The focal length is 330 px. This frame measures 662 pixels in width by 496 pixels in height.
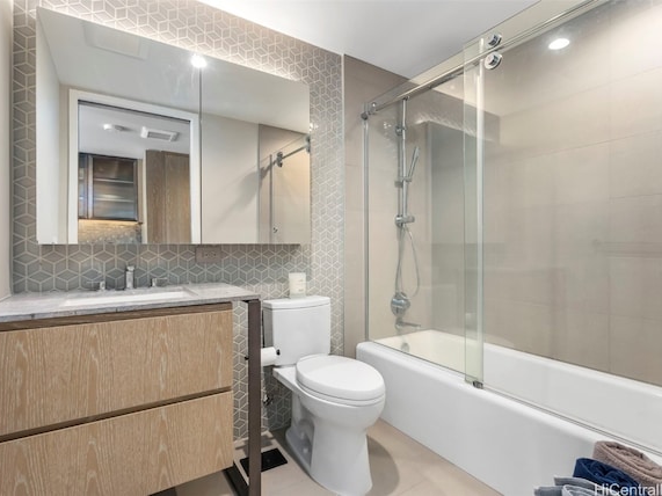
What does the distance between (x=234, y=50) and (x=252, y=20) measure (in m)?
0.21

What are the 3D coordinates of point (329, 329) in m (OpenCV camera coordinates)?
(-0.01, 0.49, 1.98)

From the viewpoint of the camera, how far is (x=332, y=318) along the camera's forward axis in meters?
2.20

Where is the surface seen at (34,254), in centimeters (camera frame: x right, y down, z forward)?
(-124, 3, 134)

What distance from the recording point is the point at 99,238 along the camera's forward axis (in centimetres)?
143

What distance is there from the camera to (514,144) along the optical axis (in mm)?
2105

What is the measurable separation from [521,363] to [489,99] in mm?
1556

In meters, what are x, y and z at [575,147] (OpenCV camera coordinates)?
(1.35, -0.55, 1.88)

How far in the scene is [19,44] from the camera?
131 centimetres

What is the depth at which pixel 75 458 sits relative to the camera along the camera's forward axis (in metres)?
1.05

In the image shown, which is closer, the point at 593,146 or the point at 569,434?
the point at 569,434

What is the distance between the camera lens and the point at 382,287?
2385mm

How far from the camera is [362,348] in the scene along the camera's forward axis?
2218 mm

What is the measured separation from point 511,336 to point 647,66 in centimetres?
154

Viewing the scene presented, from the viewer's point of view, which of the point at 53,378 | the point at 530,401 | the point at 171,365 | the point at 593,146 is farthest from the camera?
the point at 593,146

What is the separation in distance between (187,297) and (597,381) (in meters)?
1.98

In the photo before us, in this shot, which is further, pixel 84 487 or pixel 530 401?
pixel 530 401

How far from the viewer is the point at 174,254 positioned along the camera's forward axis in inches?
64.8

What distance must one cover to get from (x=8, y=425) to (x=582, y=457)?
1917 millimetres

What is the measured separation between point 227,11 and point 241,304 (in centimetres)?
162

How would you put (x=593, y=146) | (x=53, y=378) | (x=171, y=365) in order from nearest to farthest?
(x=53, y=378)
(x=171, y=365)
(x=593, y=146)

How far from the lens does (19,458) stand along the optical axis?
971 mm

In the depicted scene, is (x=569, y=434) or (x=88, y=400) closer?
(x=88, y=400)
